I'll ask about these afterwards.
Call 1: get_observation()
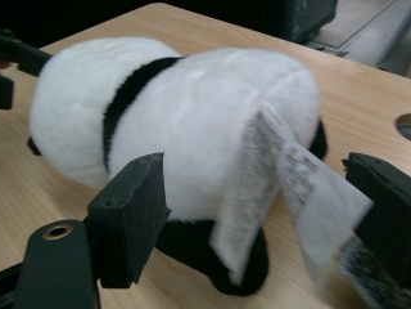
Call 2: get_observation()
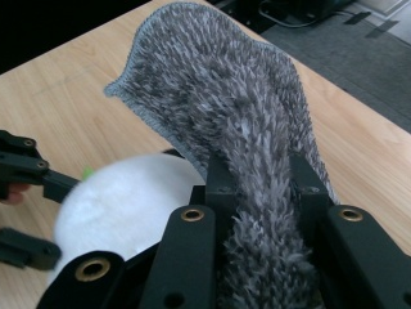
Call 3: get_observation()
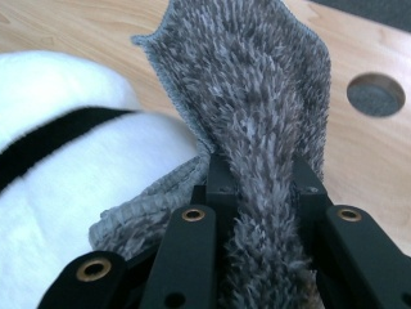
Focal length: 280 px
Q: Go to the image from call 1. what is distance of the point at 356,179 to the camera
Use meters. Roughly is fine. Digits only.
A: 0.09
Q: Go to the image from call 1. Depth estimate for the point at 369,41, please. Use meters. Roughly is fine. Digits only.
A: 1.60
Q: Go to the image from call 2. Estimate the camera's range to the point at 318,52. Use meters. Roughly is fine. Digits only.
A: 1.26
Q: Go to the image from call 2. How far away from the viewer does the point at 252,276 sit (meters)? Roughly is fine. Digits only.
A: 0.07
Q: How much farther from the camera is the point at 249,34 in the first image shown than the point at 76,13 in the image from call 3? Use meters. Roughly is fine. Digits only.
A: 0.09
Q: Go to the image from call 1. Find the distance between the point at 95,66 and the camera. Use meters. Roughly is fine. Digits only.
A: 0.20
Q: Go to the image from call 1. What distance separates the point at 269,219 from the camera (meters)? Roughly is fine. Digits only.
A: 0.22
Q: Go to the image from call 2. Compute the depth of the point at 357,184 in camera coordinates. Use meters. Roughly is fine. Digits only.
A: 0.26
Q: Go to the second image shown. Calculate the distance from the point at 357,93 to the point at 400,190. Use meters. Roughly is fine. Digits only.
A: 1.01
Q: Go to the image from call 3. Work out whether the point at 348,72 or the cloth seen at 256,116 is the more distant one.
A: point at 348,72
